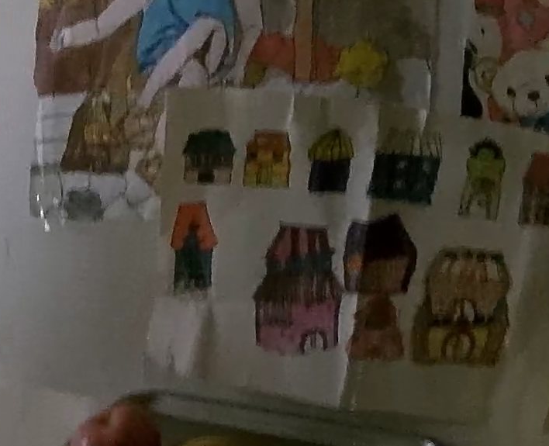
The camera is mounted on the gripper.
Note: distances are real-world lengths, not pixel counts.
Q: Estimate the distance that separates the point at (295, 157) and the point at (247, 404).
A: 22.8 cm.
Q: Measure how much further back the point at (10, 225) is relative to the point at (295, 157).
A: 7.8 cm.
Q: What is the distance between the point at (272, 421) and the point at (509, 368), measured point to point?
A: 21.8 cm.
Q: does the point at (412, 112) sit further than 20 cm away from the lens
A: Yes.
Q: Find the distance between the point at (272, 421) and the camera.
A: 50.0 cm.
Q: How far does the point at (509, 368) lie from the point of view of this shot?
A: 45.9 cm.
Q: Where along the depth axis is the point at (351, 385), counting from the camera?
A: 48.1 cm.
